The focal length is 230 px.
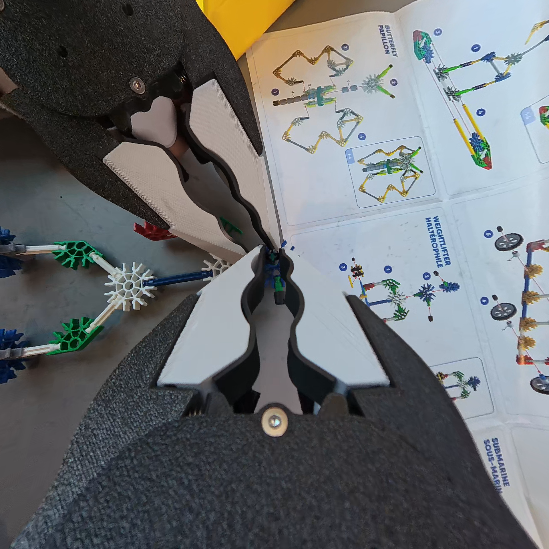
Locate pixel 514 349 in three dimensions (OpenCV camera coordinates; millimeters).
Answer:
(194, 60, 186)

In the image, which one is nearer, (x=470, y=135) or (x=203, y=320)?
(x=203, y=320)

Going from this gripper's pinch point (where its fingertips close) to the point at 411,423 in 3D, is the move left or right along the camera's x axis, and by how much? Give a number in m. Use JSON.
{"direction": "right", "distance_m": 0.033}

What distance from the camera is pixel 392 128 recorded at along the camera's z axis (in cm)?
20.5

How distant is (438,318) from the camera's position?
193 mm

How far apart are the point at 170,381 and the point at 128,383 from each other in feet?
0.038

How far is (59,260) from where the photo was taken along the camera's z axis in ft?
0.606

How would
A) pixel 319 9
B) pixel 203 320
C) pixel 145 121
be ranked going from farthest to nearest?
pixel 319 9 → pixel 145 121 → pixel 203 320

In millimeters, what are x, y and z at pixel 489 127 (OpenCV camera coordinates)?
(184, -126, 197)

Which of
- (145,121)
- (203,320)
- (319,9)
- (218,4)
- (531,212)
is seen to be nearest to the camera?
(203,320)

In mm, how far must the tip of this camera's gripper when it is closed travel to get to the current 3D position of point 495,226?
192

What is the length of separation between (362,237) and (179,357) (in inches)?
6.89

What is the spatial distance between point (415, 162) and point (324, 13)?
0.167 meters

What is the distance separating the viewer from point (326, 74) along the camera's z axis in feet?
0.688

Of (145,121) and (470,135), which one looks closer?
(145,121)

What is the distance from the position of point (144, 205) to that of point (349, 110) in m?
0.196

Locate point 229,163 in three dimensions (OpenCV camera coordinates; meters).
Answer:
(-0.025, -0.061, 0.126)

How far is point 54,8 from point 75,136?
0.040 metres

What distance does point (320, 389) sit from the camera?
68 mm

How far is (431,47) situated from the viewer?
20.9 cm

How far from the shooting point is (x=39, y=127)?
9.3cm

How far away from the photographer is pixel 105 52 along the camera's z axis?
0.301 ft

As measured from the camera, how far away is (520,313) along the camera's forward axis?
0.186 metres

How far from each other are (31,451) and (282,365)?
20.4cm

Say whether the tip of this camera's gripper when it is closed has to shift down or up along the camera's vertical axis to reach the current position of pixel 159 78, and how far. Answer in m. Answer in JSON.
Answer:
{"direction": "up", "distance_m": 0.073}

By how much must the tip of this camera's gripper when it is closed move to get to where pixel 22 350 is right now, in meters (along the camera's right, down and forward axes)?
(-0.180, 0.068, 0.012)

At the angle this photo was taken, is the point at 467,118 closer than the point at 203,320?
No
